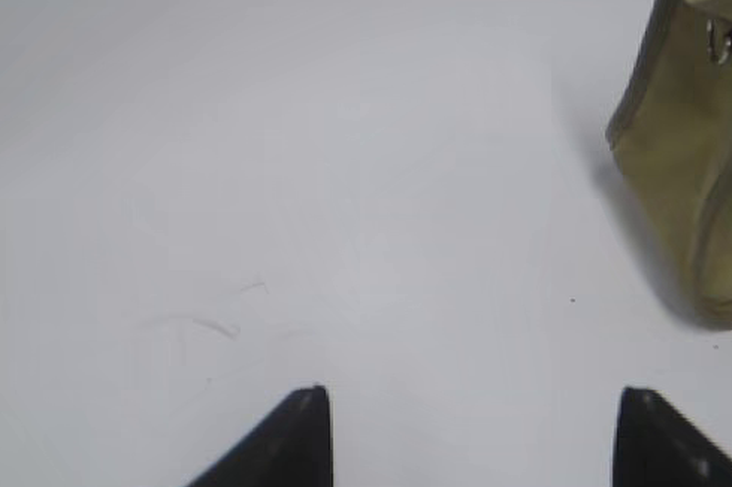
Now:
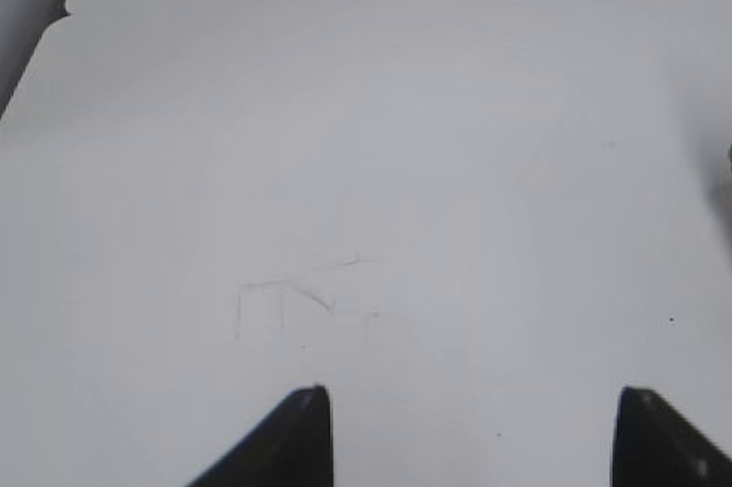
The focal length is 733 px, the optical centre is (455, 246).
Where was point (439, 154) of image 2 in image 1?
[328, 169]
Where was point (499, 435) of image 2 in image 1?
[421, 440]
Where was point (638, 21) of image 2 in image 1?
[507, 18]
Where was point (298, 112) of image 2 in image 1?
[175, 143]
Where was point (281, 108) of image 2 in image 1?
[156, 141]
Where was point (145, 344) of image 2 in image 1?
[37, 406]
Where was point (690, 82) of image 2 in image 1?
[563, 72]
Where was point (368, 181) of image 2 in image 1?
[257, 205]
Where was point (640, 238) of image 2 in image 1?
[534, 227]
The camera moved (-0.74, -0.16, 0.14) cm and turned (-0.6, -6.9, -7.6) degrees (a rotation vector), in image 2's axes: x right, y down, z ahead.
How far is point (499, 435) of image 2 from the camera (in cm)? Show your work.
Match in image 1: (421, 440)
Lens distortion: small
With the camera's turn undone = (421, 440) rotated by (0.6, 6.9, 7.6) degrees = (484, 431)
Disparity in x = 484 - 499 = -15 px
Pixels from centre = 484 - 455 = 29 px
Depth = (focal length * move right - pixels from centre * move ahead) / disparity = (733 * (-0.74) - 29 * 0.14) / (-15) = (-542.42 - 4.06) / (-15) = -546.48 / (-15) = 36.4 cm
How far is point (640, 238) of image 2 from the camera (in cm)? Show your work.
Match in image 1: (534, 227)
Lens distortion: small
With the camera's turn undone = (534, 227) rotated by (0.6, 6.9, 7.6) degrees = (627, 236)
Disparity in x = 627 - 640 = -13 px
Pixels from centre = 627 - 455 = 172 px
Depth = (focal length * move right - pixels from centre * move ahead) / disparity = (733 * (-0.74) - 172 * 0.14) / (-13) = (-542.42 - 24.08) / (-13) = -566.5 / (-13) = 43.6 cm
